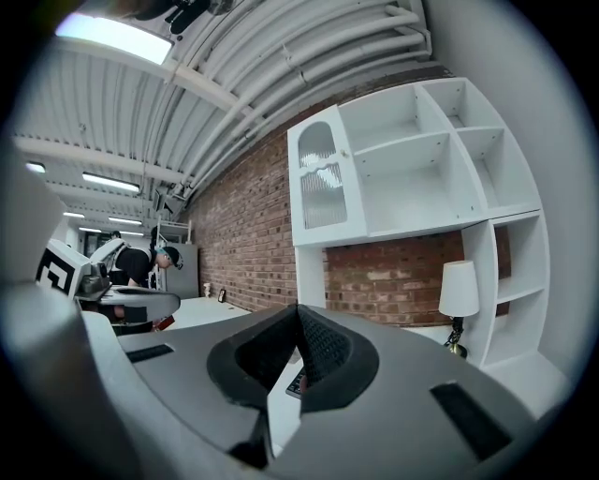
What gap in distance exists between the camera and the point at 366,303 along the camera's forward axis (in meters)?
0.678

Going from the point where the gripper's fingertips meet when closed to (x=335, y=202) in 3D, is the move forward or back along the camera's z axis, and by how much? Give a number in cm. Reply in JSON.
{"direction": "forward", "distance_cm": 39.4}

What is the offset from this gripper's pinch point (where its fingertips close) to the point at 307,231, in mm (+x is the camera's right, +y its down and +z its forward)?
(36, -78, 448)

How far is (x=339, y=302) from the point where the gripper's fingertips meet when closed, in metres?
0.767

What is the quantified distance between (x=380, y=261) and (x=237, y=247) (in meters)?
1.275

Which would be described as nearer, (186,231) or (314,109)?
(314,109)

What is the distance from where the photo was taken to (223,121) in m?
1.041

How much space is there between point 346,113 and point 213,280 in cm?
212.4

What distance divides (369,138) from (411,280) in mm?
785

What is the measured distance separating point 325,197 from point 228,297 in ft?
4.959

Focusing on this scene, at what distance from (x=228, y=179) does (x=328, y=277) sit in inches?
66.89

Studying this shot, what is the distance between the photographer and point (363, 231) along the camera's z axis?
432mm

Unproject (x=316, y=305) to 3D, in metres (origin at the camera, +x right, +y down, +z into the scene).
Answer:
(0.083, 0.333, 0.658)

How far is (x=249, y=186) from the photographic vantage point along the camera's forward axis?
1363 millimetres

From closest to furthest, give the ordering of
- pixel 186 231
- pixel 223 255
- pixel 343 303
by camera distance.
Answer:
pixel 343 303 → pixel 223 255 → pixel 186 231

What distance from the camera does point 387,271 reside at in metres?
0.640

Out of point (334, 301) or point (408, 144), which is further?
point (334, 301)

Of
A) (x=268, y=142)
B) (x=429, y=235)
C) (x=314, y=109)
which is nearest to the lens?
(x=429, y=235)

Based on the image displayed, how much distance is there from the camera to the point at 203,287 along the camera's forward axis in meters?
1.874

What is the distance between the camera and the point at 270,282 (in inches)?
42.28

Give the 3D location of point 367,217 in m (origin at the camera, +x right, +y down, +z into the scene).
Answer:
(0.225, -0.069, 0.446)

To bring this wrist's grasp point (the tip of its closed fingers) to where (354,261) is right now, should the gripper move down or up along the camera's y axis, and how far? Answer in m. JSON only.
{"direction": "down", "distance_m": 0.075}

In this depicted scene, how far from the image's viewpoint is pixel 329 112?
1.755 ft

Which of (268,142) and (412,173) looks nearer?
(412,173)

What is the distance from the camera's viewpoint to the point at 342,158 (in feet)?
1.622

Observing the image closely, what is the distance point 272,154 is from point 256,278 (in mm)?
1146

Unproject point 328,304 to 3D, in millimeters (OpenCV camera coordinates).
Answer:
(173, 399, 795)
